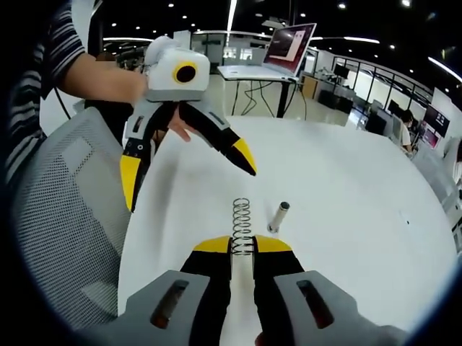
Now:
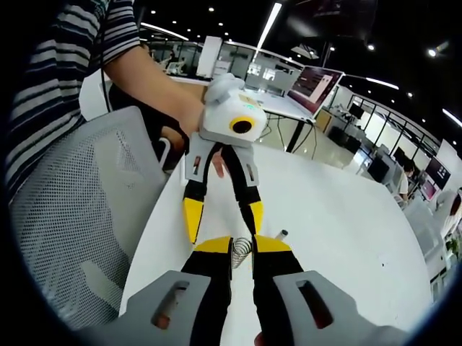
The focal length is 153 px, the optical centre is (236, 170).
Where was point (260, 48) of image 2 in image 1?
[230, 30]
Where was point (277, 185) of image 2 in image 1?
[270, 152]
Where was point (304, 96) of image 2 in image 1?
[281, 58]
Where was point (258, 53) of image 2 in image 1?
[229, 36]
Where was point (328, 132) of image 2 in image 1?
[318, 97]
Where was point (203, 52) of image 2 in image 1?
hidden
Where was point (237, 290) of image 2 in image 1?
[237, 289]
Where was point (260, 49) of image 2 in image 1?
[230, 31]
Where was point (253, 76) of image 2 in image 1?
[230, 59]
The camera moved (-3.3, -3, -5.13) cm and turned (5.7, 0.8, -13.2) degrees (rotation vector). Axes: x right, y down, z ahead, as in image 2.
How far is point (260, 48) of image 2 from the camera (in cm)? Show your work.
In image 1: (230, 30)
Lens distortion: too large to triangulate
Depth by eye ≈ 407.0 cm
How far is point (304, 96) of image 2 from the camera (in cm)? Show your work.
In image 1: (281, 58)
Lens distortion: too large to triangulate
Depth by eye ≈ 59.7 cm
